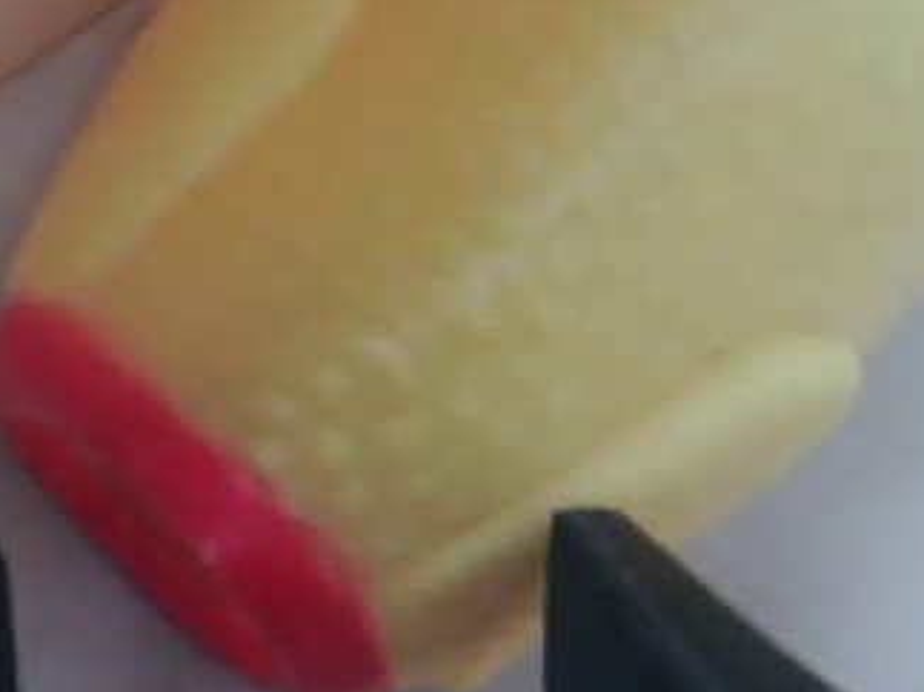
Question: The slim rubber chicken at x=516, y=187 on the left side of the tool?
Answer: No.

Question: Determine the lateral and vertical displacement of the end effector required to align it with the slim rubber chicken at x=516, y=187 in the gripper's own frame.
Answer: Right 0.020 m, then up 0.037 m.

